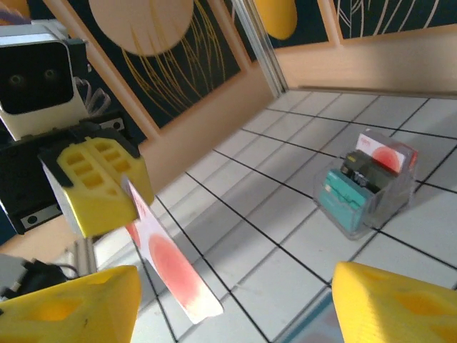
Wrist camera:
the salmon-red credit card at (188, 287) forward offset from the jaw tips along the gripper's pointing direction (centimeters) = 3.5
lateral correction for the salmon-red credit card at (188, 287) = left
